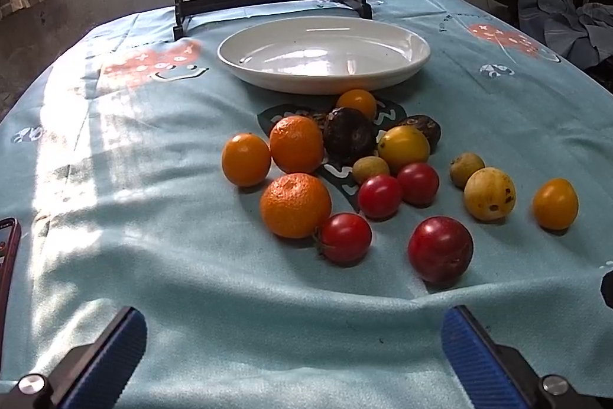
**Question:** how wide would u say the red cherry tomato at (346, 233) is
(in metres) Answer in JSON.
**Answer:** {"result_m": 0.033}

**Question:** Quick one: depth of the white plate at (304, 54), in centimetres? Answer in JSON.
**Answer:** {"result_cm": 45.0}

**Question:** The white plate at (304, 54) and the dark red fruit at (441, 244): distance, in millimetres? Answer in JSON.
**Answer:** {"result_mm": 346}

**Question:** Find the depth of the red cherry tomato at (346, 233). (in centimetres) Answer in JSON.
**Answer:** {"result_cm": 21.2}

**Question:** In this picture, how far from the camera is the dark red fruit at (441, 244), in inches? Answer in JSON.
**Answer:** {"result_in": 7.5}

